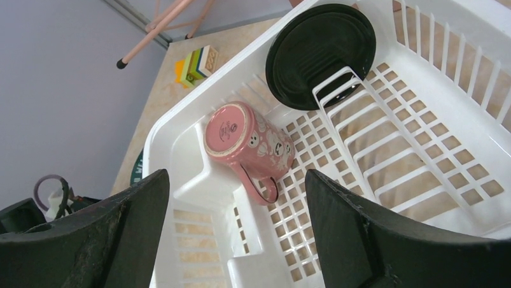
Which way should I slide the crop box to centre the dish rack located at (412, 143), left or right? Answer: right
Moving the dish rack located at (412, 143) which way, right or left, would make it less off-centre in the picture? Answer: left
